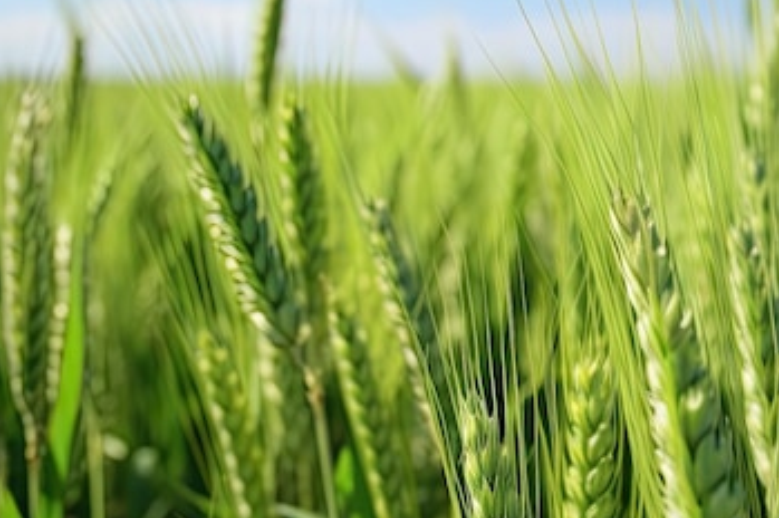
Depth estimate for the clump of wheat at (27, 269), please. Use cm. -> 40.3 centimetres or so.
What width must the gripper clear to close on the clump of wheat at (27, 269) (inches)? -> About 0.5 inches across.
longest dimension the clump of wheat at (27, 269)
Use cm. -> Roughly 9.5 centimetres.
